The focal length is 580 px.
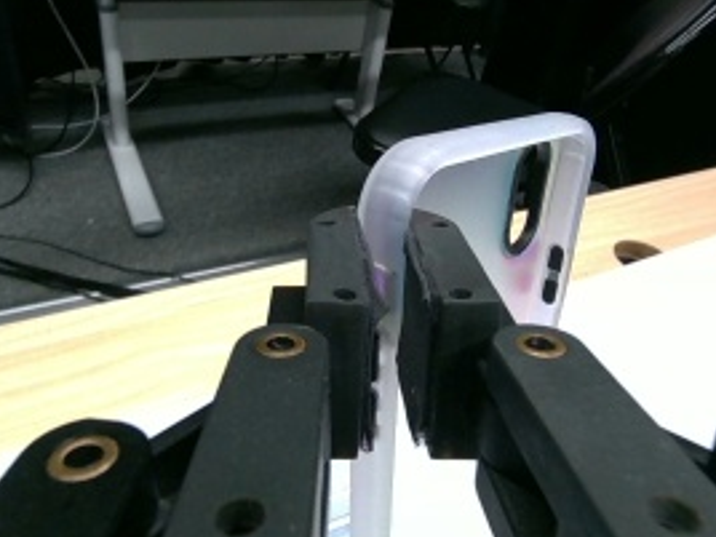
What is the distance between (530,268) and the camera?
0.624ft

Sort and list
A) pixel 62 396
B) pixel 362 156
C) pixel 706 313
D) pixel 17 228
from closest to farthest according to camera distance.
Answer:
pixel 62 396 < pixel 706 313 < pixel 362 156 < pixel 17 228

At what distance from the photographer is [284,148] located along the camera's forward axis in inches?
67.29

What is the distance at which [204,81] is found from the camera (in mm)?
1946

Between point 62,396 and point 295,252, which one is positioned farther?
point 295,252

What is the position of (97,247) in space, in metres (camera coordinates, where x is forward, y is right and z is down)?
(1.278, -0.584, -0.048)

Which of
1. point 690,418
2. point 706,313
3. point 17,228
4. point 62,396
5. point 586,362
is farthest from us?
point 17,228

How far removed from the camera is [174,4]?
4.512 ft

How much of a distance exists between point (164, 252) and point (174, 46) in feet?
1.801

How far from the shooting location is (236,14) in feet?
4.818

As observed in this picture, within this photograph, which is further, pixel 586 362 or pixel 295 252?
pixel 295 252

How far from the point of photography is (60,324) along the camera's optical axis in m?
0.321

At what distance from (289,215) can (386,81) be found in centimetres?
88.9

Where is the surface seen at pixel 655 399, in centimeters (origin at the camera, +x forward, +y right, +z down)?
(33.0, 16.7, 7.3)

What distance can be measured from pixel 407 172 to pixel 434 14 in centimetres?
231.6

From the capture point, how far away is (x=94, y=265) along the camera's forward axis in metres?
1.237

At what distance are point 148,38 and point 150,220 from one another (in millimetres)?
462

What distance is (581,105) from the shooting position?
75.8cm

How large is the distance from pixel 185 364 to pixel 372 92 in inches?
61.01

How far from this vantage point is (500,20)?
1.413 m

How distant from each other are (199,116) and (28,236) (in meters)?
0.687

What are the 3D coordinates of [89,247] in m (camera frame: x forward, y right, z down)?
(1.274, -0.600, -0.048)

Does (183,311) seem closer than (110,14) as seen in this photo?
Yes
